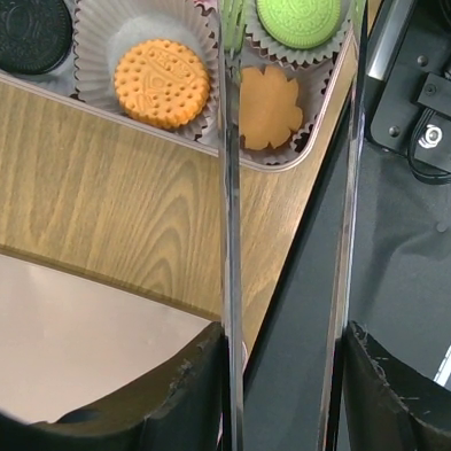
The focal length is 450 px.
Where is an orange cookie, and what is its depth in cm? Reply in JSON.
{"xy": [161, 79], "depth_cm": 23.1}
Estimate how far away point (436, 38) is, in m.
0.25
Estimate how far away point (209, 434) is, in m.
0.12
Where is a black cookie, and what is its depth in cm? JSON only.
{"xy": [23, 35], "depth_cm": 22.5}
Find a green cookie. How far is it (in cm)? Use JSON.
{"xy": [301, 23], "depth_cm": 23.1}
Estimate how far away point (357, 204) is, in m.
0.28
